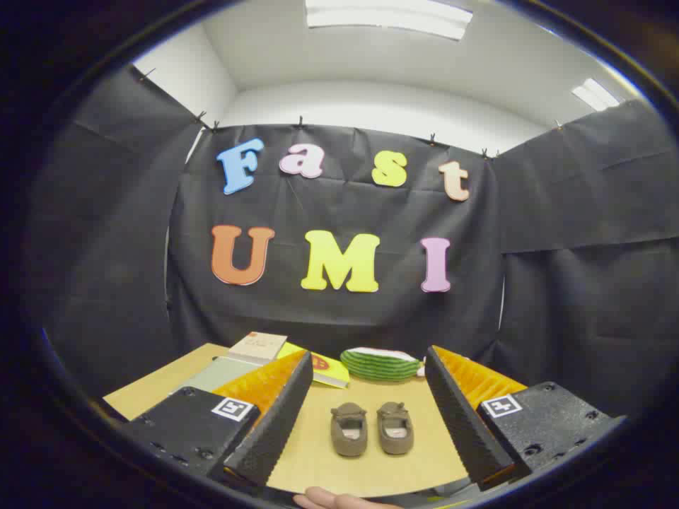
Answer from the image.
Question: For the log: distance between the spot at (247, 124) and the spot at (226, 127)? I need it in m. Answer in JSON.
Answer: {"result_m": 0.14}

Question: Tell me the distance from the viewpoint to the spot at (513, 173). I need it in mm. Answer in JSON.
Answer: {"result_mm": 1011}

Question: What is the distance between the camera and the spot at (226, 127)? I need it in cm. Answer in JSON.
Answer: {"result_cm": 116}

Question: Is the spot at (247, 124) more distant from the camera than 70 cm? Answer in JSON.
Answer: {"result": true}

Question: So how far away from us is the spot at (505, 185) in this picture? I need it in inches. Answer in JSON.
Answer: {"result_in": 43}

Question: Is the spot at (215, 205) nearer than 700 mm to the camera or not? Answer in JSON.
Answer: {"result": false}

